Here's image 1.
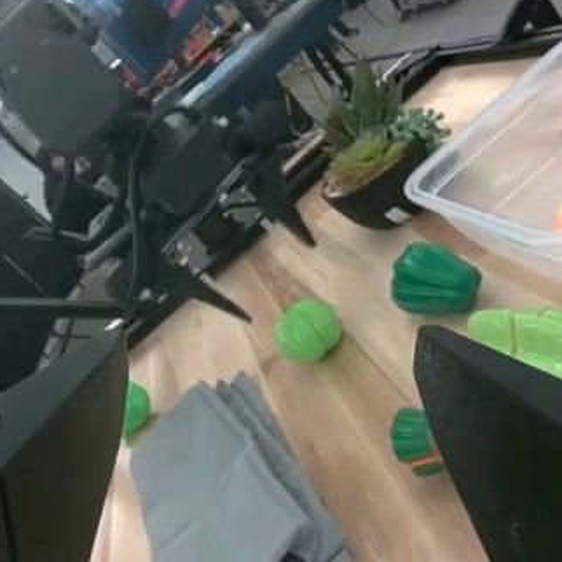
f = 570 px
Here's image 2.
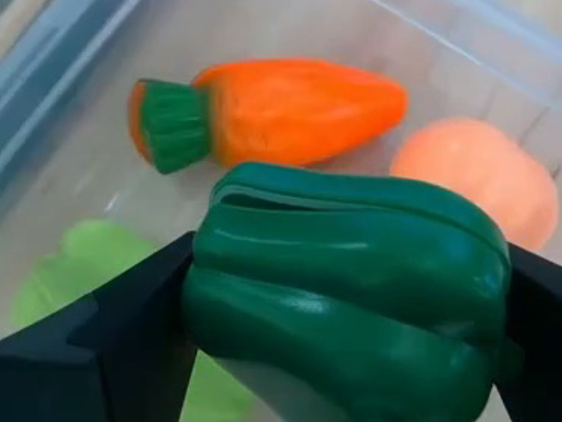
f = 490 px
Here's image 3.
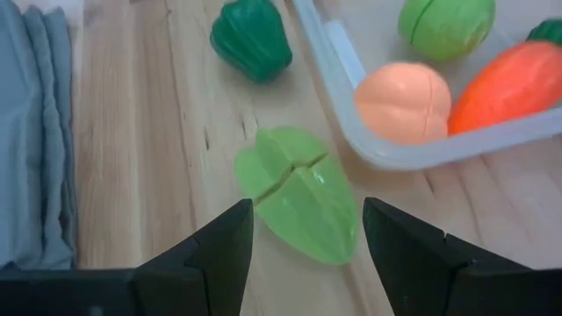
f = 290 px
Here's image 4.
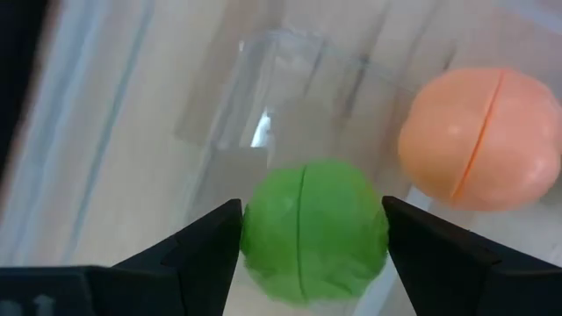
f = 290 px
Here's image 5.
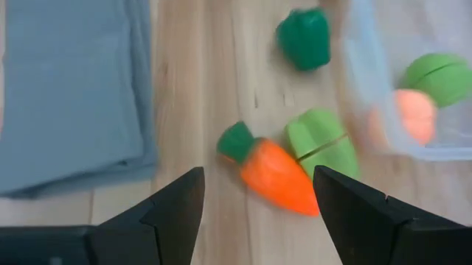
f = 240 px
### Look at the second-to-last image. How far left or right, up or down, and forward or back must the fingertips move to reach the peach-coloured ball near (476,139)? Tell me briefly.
Looks like 1.9 inches to the right, 1.3 inches up and 0.6 inches back.

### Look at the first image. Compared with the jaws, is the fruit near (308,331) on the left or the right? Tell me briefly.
From what I can see, right.

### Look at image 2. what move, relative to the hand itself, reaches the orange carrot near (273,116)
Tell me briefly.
That's 0.5 inches to the left, 0.7 inches up and 2.1 inches forward.

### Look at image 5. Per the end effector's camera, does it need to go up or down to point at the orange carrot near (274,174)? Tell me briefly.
Down, as the camera sees it.

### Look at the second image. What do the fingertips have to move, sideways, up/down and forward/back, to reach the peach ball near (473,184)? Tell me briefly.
Shift 1.8 inches to the right, 0.1 inches up and 1.4 inches forward.

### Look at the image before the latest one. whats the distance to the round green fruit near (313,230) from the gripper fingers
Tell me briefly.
It measures 1.2 inches.

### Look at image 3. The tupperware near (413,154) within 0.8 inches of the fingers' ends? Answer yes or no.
no

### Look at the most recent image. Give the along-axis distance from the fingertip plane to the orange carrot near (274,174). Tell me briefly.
2.2 inches ahead.

